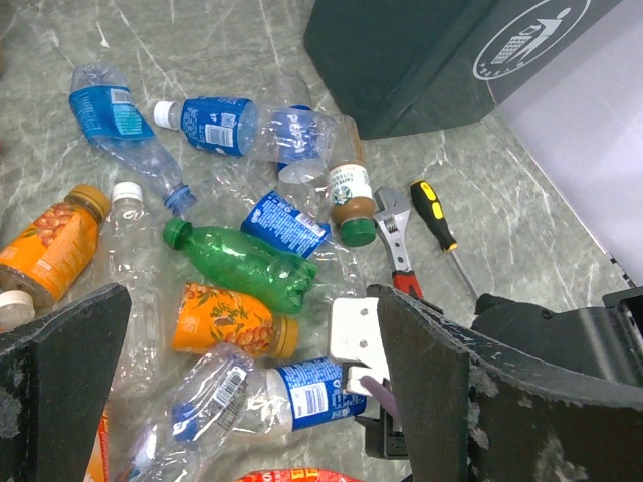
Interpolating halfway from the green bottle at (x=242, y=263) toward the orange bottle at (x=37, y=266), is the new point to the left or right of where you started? Left
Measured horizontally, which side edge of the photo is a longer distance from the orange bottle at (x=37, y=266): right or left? Right
